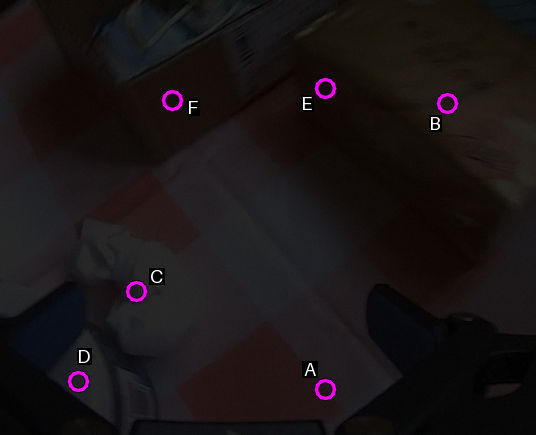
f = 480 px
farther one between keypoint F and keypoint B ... keypoint F
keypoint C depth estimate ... 199 mm
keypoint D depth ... 153 mm
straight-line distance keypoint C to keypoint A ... 94 mm
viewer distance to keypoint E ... 229 mm
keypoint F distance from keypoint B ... 131 mm
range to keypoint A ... 207 mm
